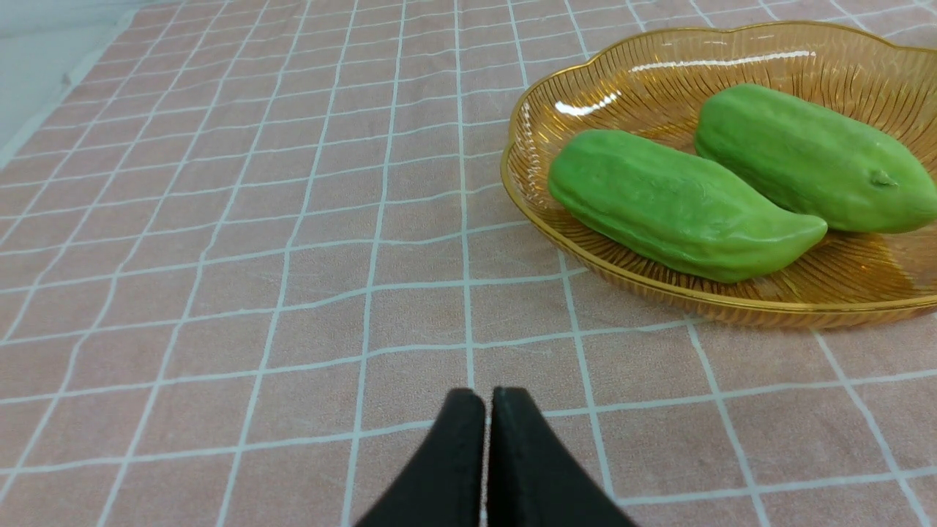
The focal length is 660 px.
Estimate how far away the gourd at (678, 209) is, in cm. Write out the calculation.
Real size ≈ 11.2 cm
Edge pixels: (557, 155), (793, 260)
Apparent size = √((793 - 557)² + (260 - 155)²) = 258 px
Depth = focal length × real size / apparent size = 660 × 11.2 / 258 = 28.7 cm
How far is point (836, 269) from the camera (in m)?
0.285
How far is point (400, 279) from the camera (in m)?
0.318
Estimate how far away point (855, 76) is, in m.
0.353
